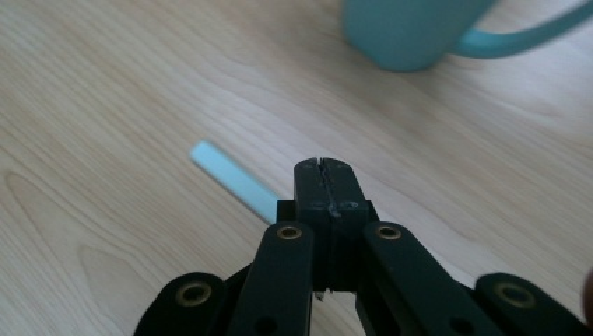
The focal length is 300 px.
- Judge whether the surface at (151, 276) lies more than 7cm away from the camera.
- yes
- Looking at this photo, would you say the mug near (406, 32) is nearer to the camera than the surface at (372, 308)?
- no
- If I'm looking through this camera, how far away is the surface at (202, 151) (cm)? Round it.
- It's roughly 16cm from the lens.
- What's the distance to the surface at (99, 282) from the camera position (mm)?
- 143mm, roughly.
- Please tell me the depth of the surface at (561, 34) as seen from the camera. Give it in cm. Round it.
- Maybe 13cm.
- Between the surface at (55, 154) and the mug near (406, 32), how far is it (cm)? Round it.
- 19cm or so.
